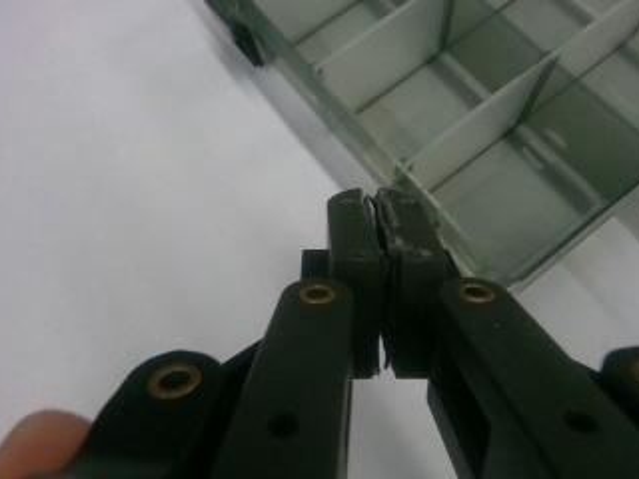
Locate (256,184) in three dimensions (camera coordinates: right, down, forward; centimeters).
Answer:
(-2.7, -2.4, 18.8)

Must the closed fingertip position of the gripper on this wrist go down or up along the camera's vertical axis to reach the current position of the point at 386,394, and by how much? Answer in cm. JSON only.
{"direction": "down", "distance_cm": 5.0}

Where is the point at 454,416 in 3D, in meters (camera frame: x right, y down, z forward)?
(0.022, 0.029, 0.070)

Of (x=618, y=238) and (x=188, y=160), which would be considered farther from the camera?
(x=188, y=160)

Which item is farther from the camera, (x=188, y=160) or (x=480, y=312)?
(x=188, y=160)

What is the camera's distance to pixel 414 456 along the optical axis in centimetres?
15.0

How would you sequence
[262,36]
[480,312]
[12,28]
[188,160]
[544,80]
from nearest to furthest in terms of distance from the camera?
[480,312]
[544,80]
[262,36]
[188,160]
[12,28]

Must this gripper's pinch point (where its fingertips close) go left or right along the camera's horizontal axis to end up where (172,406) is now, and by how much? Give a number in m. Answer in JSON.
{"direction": "left", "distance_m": 0.033}

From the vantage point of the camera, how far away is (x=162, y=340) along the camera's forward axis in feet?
0.575

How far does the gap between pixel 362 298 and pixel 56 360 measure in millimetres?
157

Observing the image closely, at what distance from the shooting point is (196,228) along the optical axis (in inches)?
7.33

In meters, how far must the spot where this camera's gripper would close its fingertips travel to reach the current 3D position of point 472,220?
0.075

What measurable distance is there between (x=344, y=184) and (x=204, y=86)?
84 mm

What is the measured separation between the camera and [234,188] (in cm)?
18.9

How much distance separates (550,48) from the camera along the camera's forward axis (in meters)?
0.184

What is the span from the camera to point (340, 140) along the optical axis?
0.613ft

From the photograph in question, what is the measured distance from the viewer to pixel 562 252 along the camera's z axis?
12.3cm

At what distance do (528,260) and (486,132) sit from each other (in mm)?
51

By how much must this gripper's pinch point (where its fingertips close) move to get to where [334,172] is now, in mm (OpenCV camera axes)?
(-7, -35, 72)

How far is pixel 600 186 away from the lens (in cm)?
16.0

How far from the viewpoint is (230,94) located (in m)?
0.203

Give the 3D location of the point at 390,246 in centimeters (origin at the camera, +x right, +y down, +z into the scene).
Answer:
(1.3, 0.1, 8.2)

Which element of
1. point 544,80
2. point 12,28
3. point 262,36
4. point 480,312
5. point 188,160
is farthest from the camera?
point 12,28

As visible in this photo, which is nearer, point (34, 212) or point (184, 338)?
point (184, 338)

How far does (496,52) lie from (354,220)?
0.115 meters

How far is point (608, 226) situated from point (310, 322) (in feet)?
0.483

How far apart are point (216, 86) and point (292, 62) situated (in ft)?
0.195
